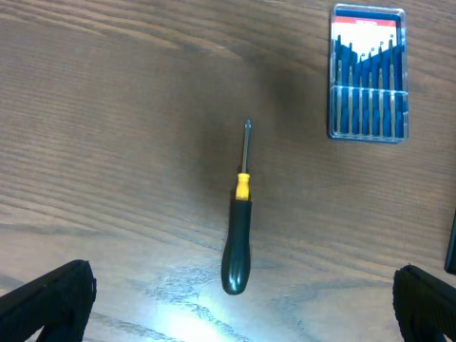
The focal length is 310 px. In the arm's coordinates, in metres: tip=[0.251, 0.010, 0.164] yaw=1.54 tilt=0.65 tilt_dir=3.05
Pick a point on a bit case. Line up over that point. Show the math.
Bit case: at (369, 55)
Spot straight below the gripper: (234, 249)
Error right in the picture: about 0.126 m
Error up in the picture: about 0.182 m
Picture right, in the arm's axes = (cos(yaw), sin(yaw)) = (cos(1.54), sin(1.54)) = (0.031, 1.000)
Picture up, in the arm's axes = (-sin(yaw), cos(yaw)) = (-1.000, 0.031)
Move = error right * picture right + error up * picture up = 0.126 * (0.031, 1.000) + 0.182 * (-1.000, 0.031) = (-0.178, 0.132) m
New position = tip + move = (0.251, 0.010) + (-0.178, 0.132) = (0.073, 0.142) m
Distance to move = sqrt((-0.178)^2 + 0.132^2) = 0.222 m
Lined up already (within 0.02 m)? 0.222 >= 0.02, so no
